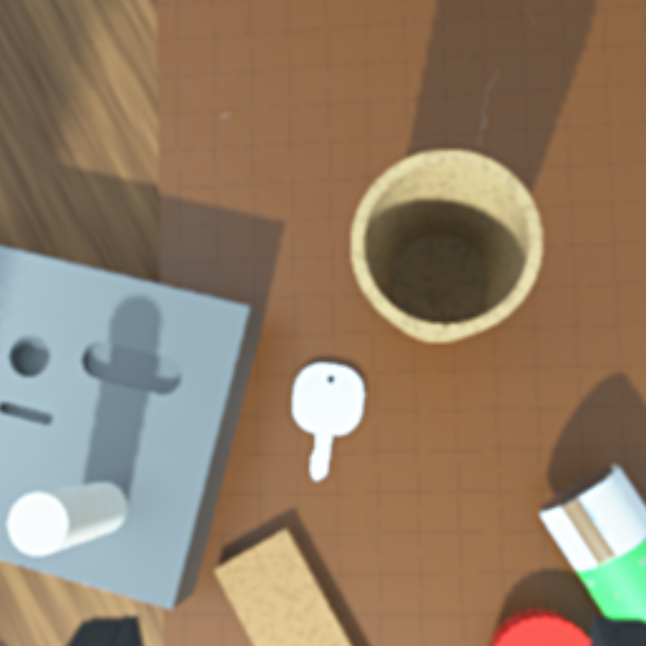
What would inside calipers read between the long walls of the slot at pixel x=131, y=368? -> Roughly 1.4 centimeters.
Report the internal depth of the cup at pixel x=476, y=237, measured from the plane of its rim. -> Roughly 7.0 centimeters.
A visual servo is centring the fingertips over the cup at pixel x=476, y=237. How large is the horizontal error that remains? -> Roughly 8.4 centimeters.
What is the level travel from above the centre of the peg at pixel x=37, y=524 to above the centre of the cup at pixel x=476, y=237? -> Roughly 15.2 centimeters.
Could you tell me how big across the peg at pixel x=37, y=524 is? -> Roughly 1.9 centimeters.
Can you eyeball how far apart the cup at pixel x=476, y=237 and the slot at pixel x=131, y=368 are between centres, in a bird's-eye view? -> Roughly 12.0 centimeters.
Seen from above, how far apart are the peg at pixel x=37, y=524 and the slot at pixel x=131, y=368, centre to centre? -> Roughly 5.3 centimeters.
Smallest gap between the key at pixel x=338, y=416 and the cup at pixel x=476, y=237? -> Roughly 2.6 centimeters.
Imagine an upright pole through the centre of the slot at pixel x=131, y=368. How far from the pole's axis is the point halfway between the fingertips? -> Roughly 11.1 centimeters.
